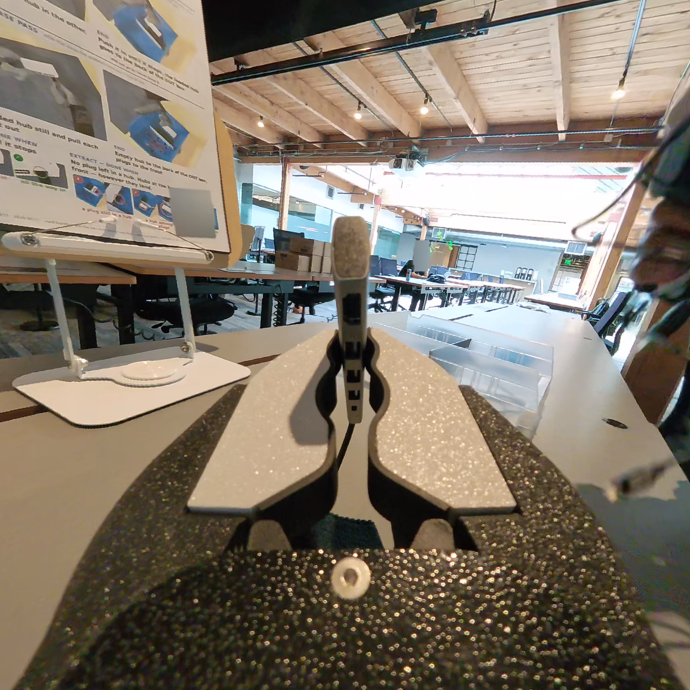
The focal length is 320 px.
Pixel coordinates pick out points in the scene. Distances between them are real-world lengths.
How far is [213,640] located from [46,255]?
448mm

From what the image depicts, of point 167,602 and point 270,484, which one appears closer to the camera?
point 167,602

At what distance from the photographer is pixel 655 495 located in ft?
1.098

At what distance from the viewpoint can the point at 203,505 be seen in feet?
0.203

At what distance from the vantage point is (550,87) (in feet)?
14.359

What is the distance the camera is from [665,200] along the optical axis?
0.247 metres

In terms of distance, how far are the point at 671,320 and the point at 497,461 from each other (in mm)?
383

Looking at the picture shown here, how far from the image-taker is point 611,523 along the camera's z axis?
28.3 centimetres

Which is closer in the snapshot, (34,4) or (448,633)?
(448,633)

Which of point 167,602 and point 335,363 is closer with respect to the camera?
point 167,602

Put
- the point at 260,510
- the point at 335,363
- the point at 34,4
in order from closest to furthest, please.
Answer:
1. the point at 260,510
2. the point at 335,363
3. the point at 34,4

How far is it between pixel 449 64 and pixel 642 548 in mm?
5347

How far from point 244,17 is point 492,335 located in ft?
11.277

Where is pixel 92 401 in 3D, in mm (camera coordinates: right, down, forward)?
(-271, 63, 351)

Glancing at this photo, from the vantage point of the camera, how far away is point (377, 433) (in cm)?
7.7

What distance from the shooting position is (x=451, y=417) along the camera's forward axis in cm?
8.1

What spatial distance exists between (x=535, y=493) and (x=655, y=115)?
22.813 feet

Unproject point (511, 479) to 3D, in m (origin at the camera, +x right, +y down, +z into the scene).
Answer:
(0.035, 0.029, 0.065)

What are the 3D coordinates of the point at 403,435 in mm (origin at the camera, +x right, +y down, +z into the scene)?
(14, 22, 76)

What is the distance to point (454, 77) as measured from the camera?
4.273 metres

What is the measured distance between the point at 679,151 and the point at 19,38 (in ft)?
1.922

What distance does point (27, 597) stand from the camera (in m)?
0.168

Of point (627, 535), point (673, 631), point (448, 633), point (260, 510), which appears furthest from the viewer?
point (627, 535)
